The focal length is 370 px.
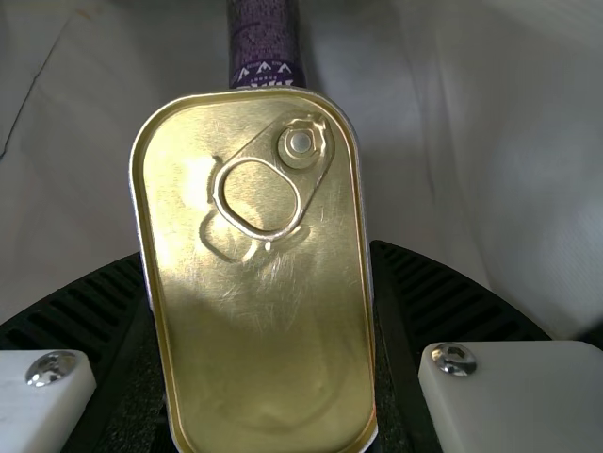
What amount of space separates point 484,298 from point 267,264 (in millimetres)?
51

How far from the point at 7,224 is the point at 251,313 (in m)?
0.258

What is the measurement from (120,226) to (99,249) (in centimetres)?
2.0

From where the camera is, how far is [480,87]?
0.952 ft

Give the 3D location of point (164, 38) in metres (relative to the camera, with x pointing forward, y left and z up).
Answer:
(0.311, 0.117, 0.159)

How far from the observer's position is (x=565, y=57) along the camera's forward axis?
0.875 feet

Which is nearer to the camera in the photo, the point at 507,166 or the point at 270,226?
the point at 270,226

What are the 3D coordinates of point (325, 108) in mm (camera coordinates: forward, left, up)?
(86, -5, 28)

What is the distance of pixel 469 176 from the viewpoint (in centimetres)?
26.2

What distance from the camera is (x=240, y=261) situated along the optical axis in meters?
0.088

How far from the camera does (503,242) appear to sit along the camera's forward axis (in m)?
0.244

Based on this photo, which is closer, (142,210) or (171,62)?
(142,210)

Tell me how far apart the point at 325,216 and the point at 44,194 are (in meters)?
0.255

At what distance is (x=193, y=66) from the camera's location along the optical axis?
0.300 m

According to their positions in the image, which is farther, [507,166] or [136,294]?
[507,166]

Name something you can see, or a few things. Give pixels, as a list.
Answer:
- purple cylinder (266, 42)

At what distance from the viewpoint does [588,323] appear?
0.223 m

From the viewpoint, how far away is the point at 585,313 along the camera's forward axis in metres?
0.225
